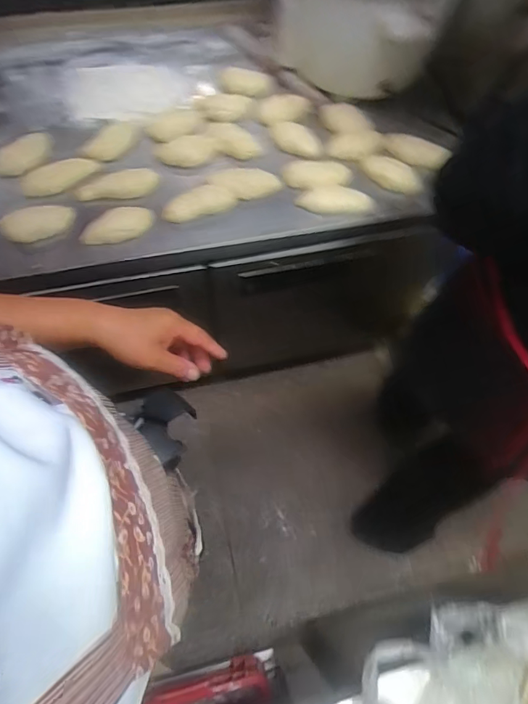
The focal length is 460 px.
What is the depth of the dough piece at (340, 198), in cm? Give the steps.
Opposite edges: (295, 201), (373, 201)
Real span ≈ 14.6 cm
Span in pixels = 373 − 295 = 78 px
Depth = focal length × real span / span in pixels = 460 × 14.6 / 78 = 86.1 cm
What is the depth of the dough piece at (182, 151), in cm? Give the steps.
Opposite edges: (155, 155), (217, 148)
Real span ≈ 12.0 cm
Span in pixels = √((217 − 155)² + (155 − 148)²) = 62 px
Depth = focal length × real span / span in pixels = 460 × 12.0 / 62 = 89.0 cm
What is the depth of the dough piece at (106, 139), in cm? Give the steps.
Opposite edges: (93, 159), (132, 123)
Real span ≈ 10.1 cm
Span in pixels = √((132 − 93)² + (159 − 123)²) = 53 px
Depth = focal length × real span / span in pixels = 460 × 10.1 / 53 = 87.7 cm
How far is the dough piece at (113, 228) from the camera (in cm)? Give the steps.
Opposite edges: (82, 231), (155, 219)
Real span ≈ 12.7 cm
Span in pixels = √((155 − 82)² + (231 − 219)²) = 74 px
Depth = focal length × real span / span in pixels = 460 × 12.7 / 74 = 78.9 cm
